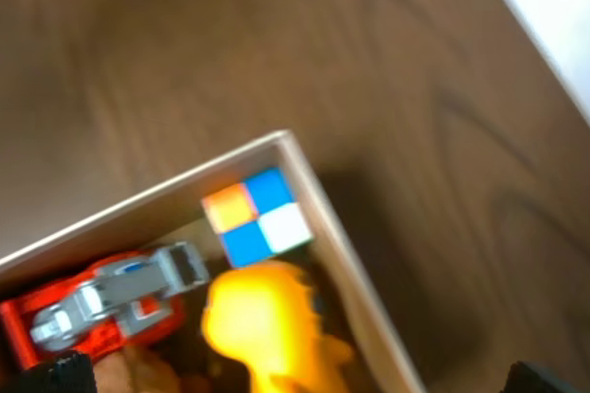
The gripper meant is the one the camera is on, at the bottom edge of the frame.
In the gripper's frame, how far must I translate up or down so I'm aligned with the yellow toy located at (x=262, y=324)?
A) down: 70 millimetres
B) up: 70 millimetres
A) down: 70 millimetres
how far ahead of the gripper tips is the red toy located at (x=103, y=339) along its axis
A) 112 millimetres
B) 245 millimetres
A) 112 millimetres
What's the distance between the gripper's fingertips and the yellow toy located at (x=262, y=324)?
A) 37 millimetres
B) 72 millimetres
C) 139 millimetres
C) 139 millimetres
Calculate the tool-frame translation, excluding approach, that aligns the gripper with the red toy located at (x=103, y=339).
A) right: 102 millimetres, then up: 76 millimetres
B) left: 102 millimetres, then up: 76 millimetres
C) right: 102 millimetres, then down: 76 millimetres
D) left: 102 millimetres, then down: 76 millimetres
D) left: 102 millimetres, then down: 76 millimetres
